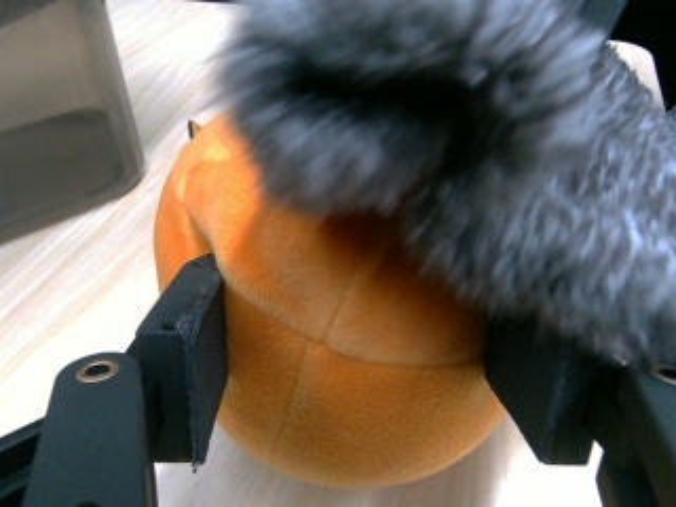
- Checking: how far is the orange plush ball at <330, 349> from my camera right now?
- 8 centimetres
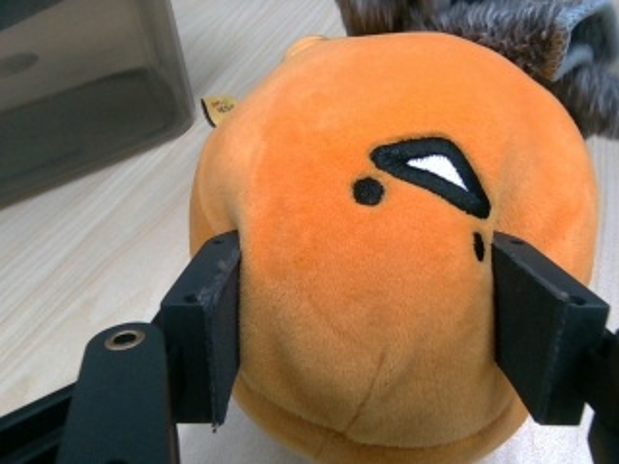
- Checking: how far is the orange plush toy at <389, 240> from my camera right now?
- 8 centimetres
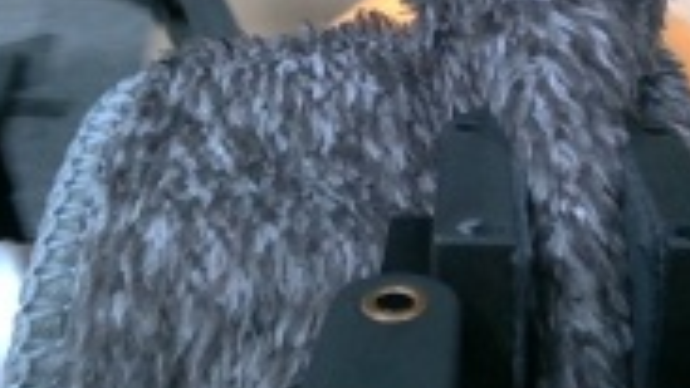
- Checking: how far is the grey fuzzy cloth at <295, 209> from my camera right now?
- 10 centimetres
